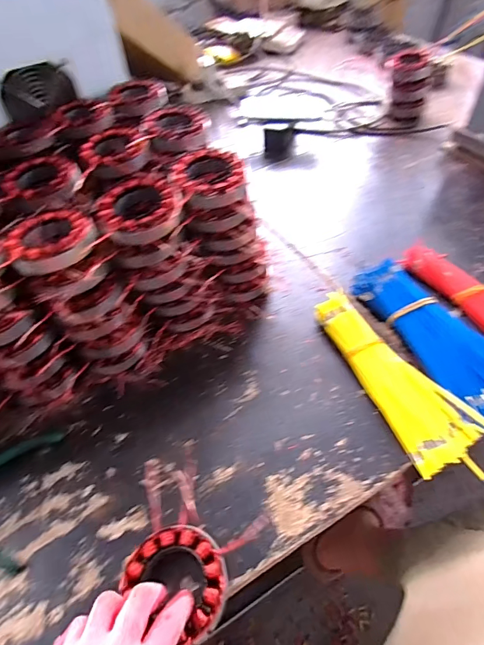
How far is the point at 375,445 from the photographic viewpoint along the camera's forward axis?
16.56 inches

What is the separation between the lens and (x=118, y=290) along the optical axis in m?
0.435

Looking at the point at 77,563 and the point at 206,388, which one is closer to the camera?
the point at 77,563

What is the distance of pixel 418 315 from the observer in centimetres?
49.5

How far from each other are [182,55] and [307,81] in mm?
356

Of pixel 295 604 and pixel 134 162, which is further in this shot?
pixel 295 604

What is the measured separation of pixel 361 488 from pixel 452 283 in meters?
0.322

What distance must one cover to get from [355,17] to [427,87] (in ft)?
1.860

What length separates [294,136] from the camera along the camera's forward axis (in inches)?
35.64

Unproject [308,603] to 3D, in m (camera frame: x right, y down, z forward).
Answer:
(0.135, 0.569, 0.785)

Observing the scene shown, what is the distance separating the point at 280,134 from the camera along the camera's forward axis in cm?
82.7

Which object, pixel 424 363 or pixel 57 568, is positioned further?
pixel 424 363

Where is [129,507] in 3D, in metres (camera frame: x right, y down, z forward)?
(-0.115, 0.189, 0.395)

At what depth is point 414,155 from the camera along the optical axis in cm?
82.9

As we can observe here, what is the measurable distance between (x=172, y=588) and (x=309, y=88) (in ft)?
3.749

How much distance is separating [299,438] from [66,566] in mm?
260

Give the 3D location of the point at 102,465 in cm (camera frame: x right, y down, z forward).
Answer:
(-15.5, 15.8, 42.9)

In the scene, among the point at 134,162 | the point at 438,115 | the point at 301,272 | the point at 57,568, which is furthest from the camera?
the point at 438,115

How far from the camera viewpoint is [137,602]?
27.9cm

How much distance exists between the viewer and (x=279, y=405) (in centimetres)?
46.1

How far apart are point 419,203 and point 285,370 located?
44.5 cm

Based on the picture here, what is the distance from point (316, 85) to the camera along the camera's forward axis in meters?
1.042

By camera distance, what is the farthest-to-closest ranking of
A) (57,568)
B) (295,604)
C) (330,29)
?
(330,29)
(295,604)
(57,568)
